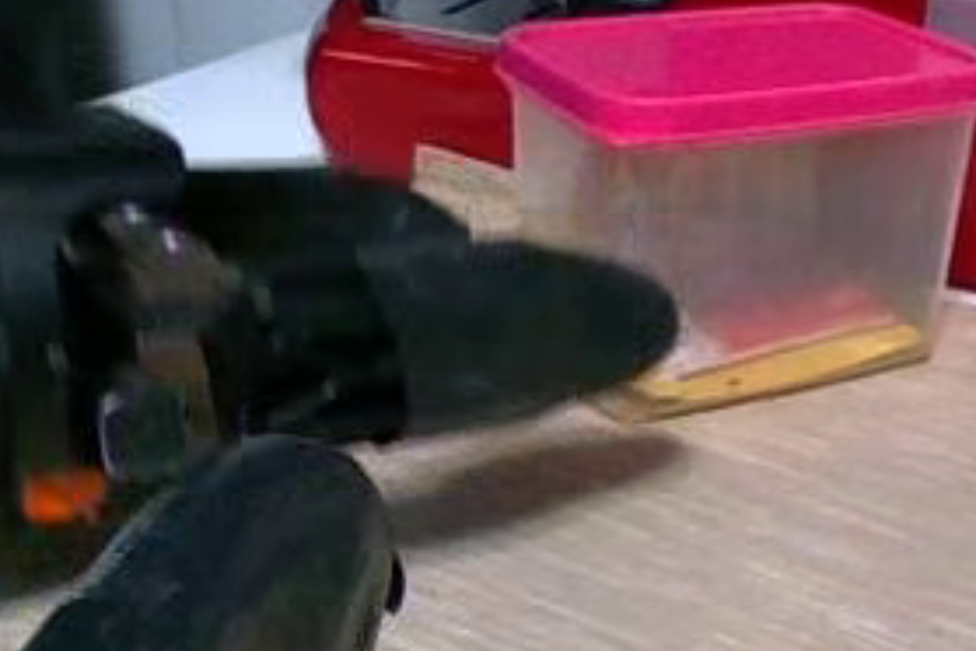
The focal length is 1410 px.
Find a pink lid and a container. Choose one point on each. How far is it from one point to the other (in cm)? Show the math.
Pink lid: pixel (732, 71), depth ≈ 27.6 cm
Container: pixel (764, 155), depth ≈ 26.3 cm
Difference across the image ≈ 2.0 cm
Depth difference = 27.6 - 26.3 = 1.3 cm
Total distance = √(difference across the image² + depth difference²) = √(2.0² + 1.3²) = 2.4 cm
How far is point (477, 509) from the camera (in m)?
0.25
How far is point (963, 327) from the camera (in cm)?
33.6
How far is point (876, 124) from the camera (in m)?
0.27
